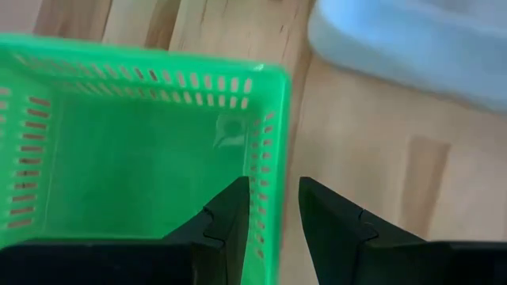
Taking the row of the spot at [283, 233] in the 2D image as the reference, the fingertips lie above it.
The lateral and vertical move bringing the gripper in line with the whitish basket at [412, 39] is 11 centimetres right and 6 centimetres up.
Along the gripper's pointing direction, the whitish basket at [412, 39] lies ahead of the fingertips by 11 centimetres.
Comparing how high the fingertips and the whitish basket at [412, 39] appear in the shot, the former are lower.
